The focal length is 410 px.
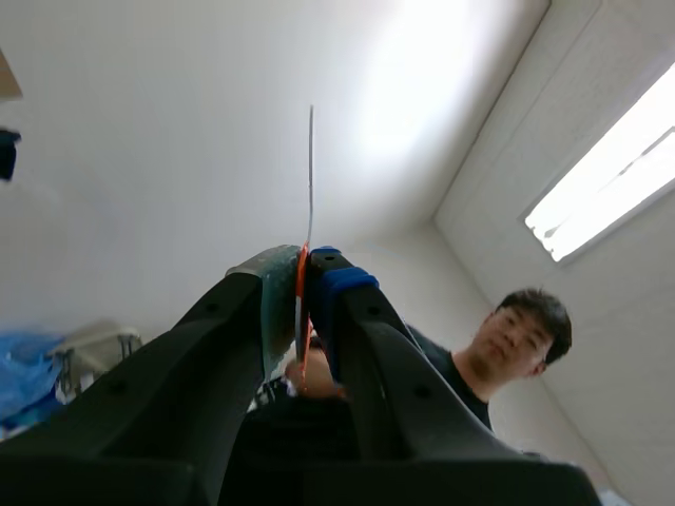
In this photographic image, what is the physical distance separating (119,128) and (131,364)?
122.6 centimetres

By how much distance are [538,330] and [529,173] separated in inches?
49.90

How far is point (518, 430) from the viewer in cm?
234.8

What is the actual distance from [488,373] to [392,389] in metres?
0.825

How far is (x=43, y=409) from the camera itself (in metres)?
1.938

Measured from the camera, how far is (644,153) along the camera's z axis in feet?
4.267

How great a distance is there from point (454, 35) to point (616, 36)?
19.25 inches

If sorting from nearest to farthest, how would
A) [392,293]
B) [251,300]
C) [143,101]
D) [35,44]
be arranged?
[251,300]
[35,44]
[143,101]
[392,293]

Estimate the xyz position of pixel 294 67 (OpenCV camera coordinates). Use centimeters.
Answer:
(-14.5, -53.5, 120.3)

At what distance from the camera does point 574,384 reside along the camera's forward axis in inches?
84.46

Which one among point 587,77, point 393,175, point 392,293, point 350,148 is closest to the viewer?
point 587,77

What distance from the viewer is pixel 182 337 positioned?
0.074m

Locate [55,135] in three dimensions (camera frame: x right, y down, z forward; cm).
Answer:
(-73.0, -29.1, 103.0)

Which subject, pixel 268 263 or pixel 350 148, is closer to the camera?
pixel 268 263

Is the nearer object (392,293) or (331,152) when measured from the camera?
(331,152)

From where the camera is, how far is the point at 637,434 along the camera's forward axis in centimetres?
186.9

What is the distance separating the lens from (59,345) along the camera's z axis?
6.255ft

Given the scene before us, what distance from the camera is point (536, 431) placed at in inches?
92.65

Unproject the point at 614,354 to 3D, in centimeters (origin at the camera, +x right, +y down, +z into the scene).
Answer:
(119.4, 46.2, 180.3)

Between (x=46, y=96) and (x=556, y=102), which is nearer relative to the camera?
(x=46, y=96)

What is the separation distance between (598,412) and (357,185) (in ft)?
5.478

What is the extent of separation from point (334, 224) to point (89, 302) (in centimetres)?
119.3

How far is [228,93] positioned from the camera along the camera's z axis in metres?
1.169
